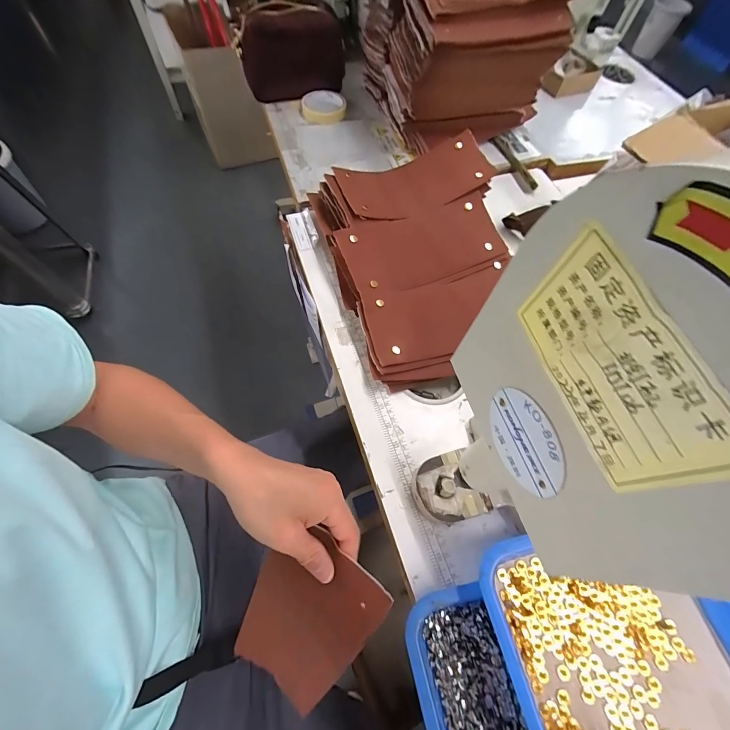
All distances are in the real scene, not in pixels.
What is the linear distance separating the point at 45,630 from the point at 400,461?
0.321 metres

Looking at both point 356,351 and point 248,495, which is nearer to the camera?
point 248,495

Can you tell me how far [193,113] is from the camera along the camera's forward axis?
1.531 meters

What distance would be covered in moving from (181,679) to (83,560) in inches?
9.51

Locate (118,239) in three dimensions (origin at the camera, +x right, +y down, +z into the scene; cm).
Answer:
(-115.0, -58.3, 160.3)

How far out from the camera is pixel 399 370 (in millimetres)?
445

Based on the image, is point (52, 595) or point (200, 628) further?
point (200, 628)

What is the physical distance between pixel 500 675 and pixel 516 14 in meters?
0.844

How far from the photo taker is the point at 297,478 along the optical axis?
0.285 metres

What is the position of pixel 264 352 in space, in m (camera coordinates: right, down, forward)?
(-0.503, -0.059, 1.718)

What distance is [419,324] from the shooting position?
1.702 ft

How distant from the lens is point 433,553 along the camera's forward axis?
37.0 cm

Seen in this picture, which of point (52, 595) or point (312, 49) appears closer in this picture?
point (52, 595)

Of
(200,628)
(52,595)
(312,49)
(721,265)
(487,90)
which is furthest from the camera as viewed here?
(312,49)

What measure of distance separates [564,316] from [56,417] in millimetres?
385

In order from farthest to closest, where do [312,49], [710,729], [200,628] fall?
[312,49] > [200,628] > [710,729]

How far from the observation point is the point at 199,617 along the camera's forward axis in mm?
421

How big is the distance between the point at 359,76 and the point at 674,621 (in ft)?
3.178

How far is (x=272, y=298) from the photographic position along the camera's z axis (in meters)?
1.618

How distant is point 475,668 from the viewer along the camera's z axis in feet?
1.044

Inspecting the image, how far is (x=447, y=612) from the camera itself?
1.097 feet

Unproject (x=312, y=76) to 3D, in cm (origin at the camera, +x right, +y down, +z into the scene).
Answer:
(-10.2, -55.7, 66.7)

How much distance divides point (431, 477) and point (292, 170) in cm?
57.1
